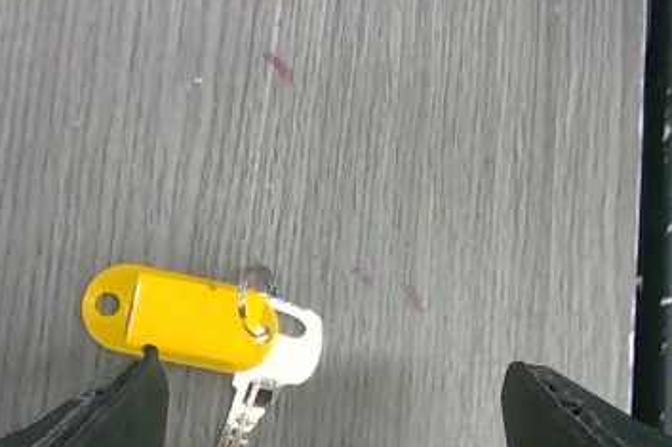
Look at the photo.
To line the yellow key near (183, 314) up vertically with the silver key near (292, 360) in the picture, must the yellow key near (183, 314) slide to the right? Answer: yes
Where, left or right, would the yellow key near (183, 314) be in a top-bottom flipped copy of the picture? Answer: left
